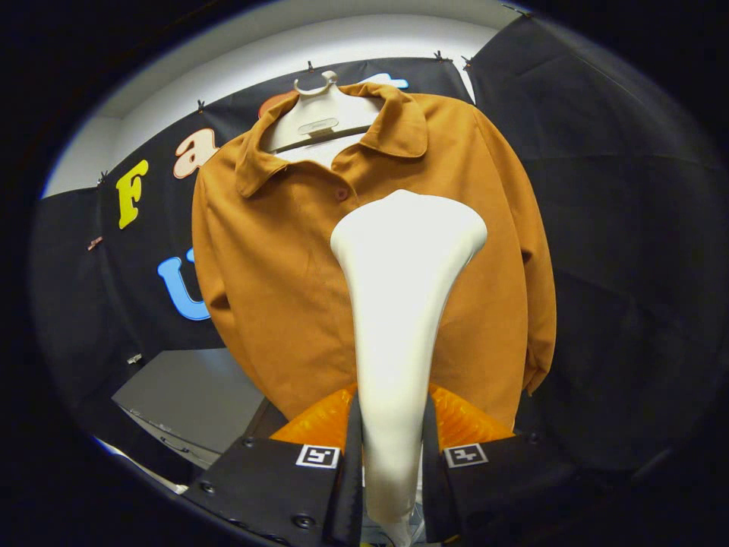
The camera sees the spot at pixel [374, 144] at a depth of 22 centimetres.
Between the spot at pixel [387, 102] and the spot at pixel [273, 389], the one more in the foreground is the spot at pixel [387, 102].
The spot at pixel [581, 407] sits 42 centimetres from the camera.
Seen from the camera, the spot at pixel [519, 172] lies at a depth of 23 centimetres.
